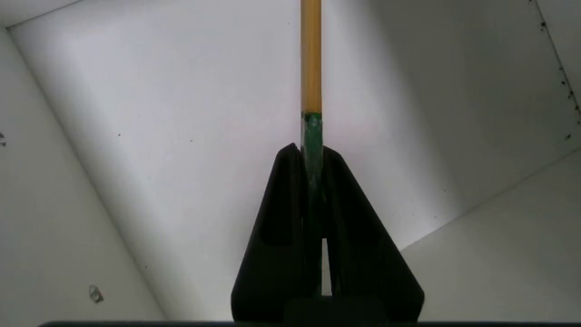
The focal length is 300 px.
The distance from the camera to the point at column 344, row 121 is 22.0 cm.
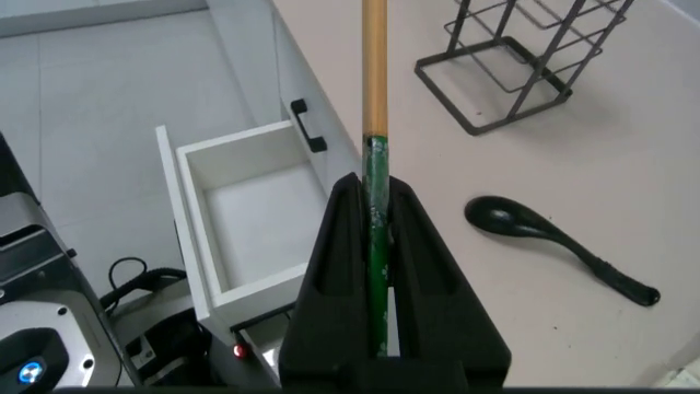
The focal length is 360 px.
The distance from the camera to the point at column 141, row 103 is 134.6 cm.
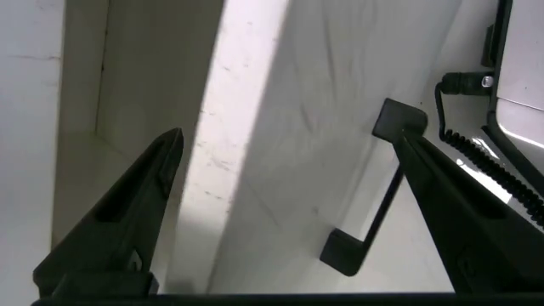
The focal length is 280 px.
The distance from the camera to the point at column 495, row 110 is 28.3 cm.
